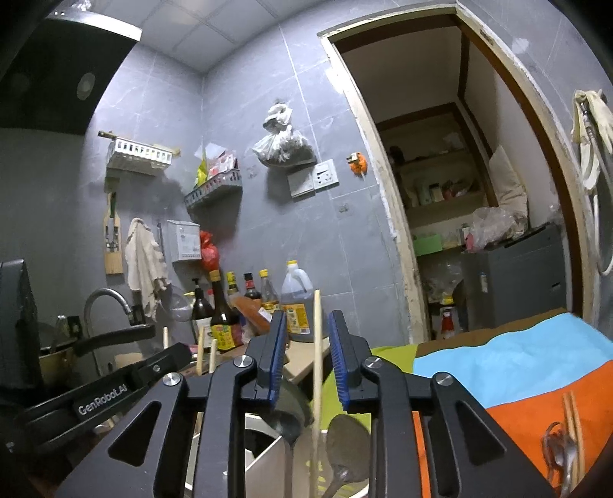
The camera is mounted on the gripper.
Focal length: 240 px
Input: How far is pixel 466,277 from where the picture was taken, in cm?
Output: 116 centimeters
Input: Along the viewing direction, how far away is pixel 400,230, in cm?
Output: 65 centimeters
Input: Please determine how far apart pixel 299,261 and pixel 400,230 are. Report lengths in cm.
Output: 34 centimeters
Input: From the camera, how far is pixel 397,104, in cm?
Output: 166 centimeters
Input: what is distance of pixel 471,186 to the camera
Report lengths in cm.
Output: 153 centimeters
Input: I need to know: is pixel 299,261 over 60 centimeters from the camera? True or false?
Output: true
Input: Quick one: depth of pixel 131,254, in cm?
Output: 62 centimeters
